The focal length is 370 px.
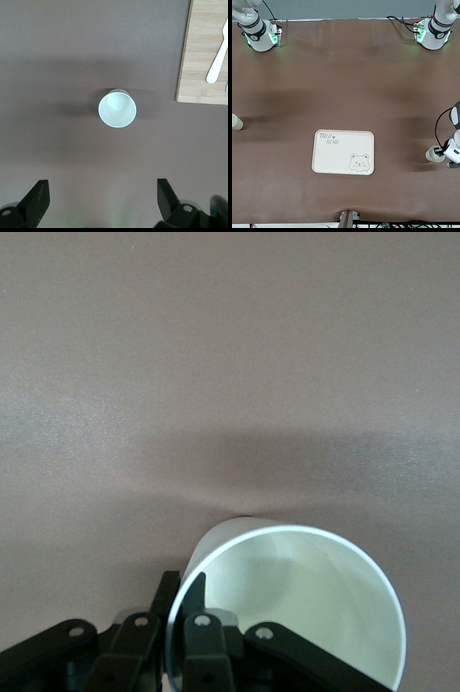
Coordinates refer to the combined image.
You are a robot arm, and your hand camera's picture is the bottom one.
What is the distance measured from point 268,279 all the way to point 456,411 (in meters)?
0.12

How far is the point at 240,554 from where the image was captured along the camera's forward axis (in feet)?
0.66

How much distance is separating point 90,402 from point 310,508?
5.10 inches

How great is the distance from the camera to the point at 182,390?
0.636 feet

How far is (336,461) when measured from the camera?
20.3cm

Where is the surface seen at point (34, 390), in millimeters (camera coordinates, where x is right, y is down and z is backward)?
(-102, -37, -187)

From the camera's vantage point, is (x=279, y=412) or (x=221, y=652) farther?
(x=279, y=412)

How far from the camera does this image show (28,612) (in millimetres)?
192

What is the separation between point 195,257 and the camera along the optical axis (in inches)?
7.54

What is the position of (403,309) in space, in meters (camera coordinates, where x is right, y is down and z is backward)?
(0.092, -0.080, -0.202)

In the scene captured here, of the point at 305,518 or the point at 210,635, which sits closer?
the point at 210,635

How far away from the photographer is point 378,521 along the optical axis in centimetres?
20.6

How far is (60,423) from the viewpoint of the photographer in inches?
7.45

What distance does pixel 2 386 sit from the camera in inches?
7.31

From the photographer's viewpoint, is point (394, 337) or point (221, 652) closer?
point (221, 652)

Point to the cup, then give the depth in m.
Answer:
(307,606), 0.189 m

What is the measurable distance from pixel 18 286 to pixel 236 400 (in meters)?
0.13

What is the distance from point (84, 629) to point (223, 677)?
0.05 metres
